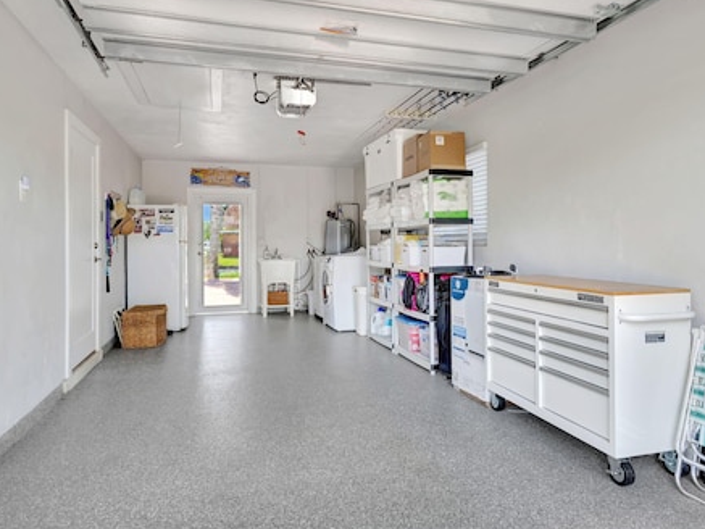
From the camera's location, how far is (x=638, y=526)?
1945 mm

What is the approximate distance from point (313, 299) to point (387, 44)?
17.6 ft

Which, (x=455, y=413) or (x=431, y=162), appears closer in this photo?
(x=455, y=413)

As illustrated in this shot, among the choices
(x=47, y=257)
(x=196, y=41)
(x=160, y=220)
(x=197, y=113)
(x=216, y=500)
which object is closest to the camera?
(x=216, y=500)

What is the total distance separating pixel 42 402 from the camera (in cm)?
320

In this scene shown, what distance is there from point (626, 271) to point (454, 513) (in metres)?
1.79

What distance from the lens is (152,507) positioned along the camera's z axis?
2102mm

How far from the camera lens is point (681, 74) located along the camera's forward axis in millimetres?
2406

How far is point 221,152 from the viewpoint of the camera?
700cm

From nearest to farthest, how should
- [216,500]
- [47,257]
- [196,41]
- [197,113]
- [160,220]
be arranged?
[216,500]
[196,41]
[47,257]
[197,113]
[160,220]

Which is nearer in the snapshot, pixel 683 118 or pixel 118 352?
pixel 683 118

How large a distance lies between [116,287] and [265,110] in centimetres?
282

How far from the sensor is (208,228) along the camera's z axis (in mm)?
7990

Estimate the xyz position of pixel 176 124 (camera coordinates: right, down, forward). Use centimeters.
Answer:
(-209, -167, 539)

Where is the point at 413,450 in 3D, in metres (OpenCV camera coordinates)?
(0.35, 1.04, 2.64)

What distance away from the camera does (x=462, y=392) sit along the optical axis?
3645mm

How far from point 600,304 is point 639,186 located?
89cm

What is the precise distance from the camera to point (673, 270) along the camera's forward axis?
2.50 metres

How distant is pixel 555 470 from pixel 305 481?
128 cm

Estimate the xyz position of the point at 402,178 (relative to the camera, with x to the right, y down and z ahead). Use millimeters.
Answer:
(536, -929, 4847)

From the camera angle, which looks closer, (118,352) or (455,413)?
(455,413)

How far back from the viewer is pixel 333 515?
2026mm

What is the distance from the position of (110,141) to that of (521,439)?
5.24m
